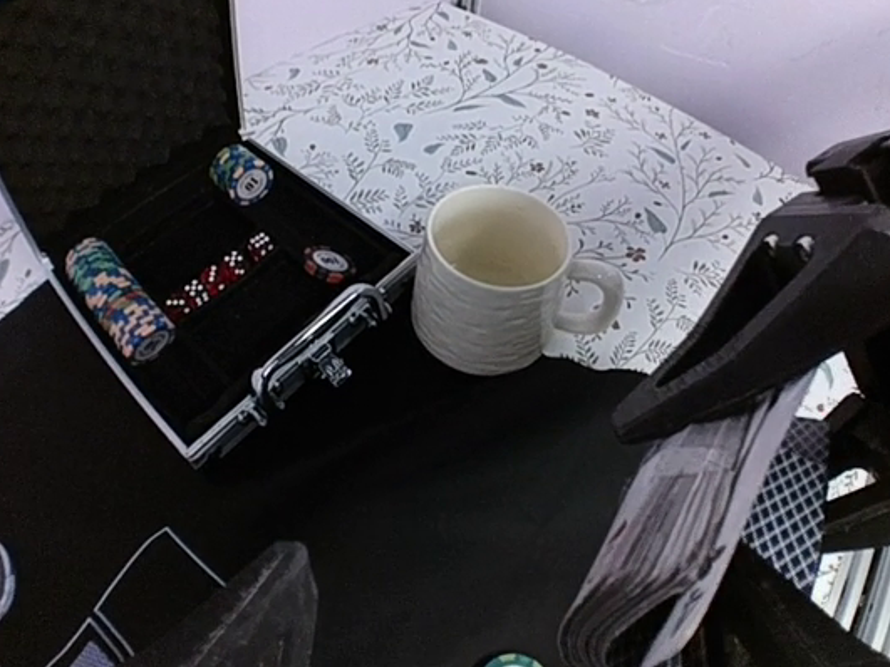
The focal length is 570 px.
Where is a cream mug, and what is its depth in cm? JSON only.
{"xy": [496, 265], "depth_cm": 38.0}
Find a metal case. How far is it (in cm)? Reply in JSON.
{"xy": [309, 349], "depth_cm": 32.0}
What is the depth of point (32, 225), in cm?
30.4
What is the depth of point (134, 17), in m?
0.289
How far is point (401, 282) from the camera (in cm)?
37.9
